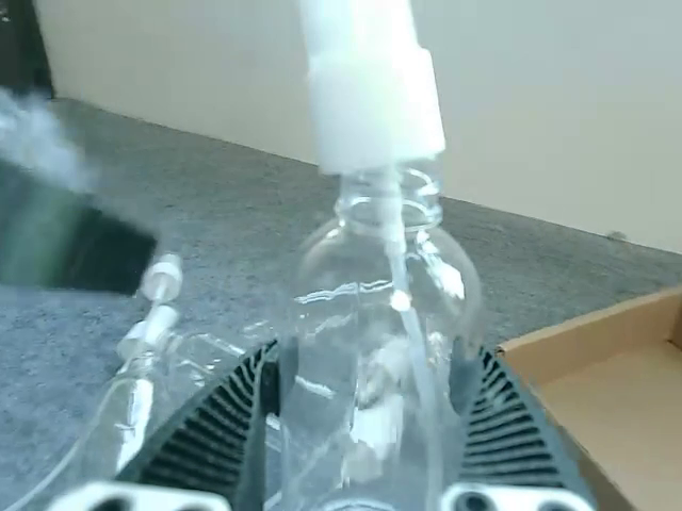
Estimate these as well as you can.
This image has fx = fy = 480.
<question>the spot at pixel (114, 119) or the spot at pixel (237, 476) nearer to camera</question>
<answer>The spot at pixel (237, 476) is nearer.</answer>
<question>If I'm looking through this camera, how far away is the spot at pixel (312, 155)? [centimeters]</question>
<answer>Roughly 53.8 cm.</answer>
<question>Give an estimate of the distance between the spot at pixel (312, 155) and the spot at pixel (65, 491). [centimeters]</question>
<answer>It's about 39.8 cm.</answer>
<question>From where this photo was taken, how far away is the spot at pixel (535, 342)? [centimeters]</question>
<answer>It's about 25.6 cm away.</answer>
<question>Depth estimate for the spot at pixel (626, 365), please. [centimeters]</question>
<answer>Looks like 29.9 cm.</answer>
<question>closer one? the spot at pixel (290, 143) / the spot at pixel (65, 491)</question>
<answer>The spot at pixel (65, 491), by the look of it.</answer>
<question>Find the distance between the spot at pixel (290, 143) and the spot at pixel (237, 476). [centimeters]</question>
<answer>My estimate is 50.2 cm.</answer>
